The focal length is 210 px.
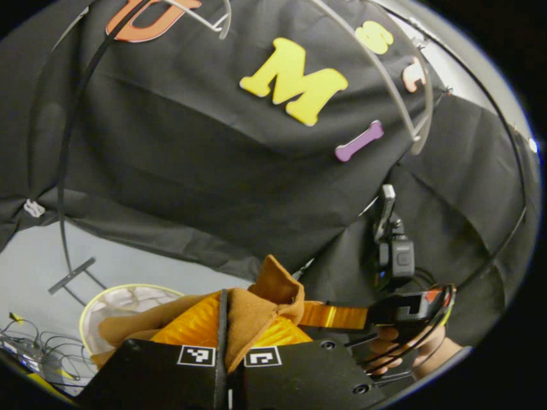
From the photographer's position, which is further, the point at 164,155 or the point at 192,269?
the point at 192,269

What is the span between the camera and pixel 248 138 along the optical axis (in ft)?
2.21

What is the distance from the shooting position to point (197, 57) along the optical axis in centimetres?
43.6

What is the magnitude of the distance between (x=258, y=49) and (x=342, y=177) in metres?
0.69

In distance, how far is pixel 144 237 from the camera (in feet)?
2.97

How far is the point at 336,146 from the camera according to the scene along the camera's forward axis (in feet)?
2.56

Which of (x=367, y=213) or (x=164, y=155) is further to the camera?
(x=367, y=213)

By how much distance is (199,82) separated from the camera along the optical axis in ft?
1.62

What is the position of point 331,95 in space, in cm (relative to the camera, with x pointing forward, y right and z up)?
(61.5, 22.4, 43.1)

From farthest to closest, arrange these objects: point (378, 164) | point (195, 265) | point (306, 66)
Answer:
1. point (195, 265)
2. point (378, 164)
3. point (306, 66)

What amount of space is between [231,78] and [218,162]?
34.3 centimetres

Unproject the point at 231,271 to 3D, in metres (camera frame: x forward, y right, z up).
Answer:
(1.170, -0.242, -0.461)

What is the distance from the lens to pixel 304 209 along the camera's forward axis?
3.292 feet

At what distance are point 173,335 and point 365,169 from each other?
0.97 metres

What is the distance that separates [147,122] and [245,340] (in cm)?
70.7

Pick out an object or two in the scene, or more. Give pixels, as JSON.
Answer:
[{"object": "brown garment", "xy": [268, 302]}, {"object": "hamper", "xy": [126, 298]}]

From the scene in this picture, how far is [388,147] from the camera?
0.82m

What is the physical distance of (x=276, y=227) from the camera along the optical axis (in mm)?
1050
